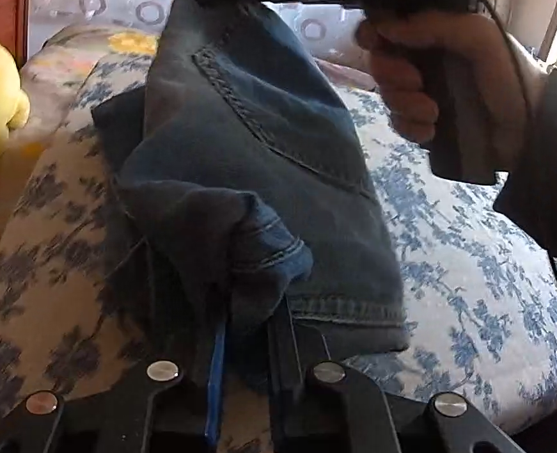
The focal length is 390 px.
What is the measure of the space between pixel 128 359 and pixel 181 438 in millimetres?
115

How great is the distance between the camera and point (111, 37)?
1.13 meters

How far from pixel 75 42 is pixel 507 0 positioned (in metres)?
2.24

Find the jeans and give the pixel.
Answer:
(258, 167)

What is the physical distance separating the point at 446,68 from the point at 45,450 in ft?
0.70

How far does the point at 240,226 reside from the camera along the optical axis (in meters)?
0.12

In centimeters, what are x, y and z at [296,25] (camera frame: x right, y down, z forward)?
(11.4, -110.6, 201.3)

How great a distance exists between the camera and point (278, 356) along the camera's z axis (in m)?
0.10

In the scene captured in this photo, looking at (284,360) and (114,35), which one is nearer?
(284,360)

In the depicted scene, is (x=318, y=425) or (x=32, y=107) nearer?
(x=318, y=425)

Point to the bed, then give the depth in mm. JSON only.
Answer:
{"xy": [481, 256], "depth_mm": 311}

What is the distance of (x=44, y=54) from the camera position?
93.0 centimetres

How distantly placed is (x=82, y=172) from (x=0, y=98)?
401 mm

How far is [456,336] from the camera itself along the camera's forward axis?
237mm

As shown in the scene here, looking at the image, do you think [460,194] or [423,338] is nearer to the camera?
[423,338]

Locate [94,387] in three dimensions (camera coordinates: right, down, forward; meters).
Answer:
(-0.079, 0.072, 0.152)

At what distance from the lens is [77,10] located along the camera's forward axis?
1.63 m

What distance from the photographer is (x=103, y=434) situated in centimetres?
5.9

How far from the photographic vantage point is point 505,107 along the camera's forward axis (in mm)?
175
